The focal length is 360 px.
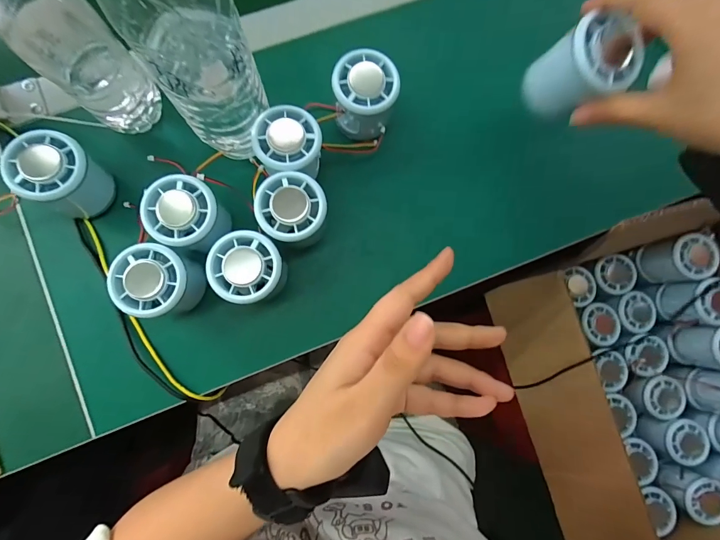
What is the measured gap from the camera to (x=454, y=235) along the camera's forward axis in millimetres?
439

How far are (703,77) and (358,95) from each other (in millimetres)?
224

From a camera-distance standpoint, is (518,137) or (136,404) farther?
(518,137)

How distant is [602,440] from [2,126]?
0.717 meters

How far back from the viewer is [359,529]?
25.7 cm

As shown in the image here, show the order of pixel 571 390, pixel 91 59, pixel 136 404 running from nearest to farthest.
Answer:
pixel 91 59
pixel 136 404
pixel 571 390

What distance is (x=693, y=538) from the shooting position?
463 millimetres

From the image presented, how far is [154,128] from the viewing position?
345 mm

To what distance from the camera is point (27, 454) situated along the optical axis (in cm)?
35.5

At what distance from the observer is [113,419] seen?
33.1 centimetres

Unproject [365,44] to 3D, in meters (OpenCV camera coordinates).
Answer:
(0.005, -0.244, 0.390)

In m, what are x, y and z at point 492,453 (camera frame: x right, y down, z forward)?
(0.180, 0.249, 0.491)

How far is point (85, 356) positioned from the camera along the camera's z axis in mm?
327

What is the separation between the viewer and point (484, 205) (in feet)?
1.415

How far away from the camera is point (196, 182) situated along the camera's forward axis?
0.287 m

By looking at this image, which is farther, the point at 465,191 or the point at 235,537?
the point at 465,191

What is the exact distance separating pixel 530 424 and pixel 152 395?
473 millimetres

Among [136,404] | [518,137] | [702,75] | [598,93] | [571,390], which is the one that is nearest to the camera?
[702,75]

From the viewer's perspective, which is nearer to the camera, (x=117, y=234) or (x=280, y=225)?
(x=280, y=225)

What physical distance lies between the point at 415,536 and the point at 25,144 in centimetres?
41.1

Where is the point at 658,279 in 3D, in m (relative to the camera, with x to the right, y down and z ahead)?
(0.418, 0.013, 0.506)

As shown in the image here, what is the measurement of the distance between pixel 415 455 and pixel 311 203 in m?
0.306

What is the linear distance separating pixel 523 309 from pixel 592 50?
31.3 cm
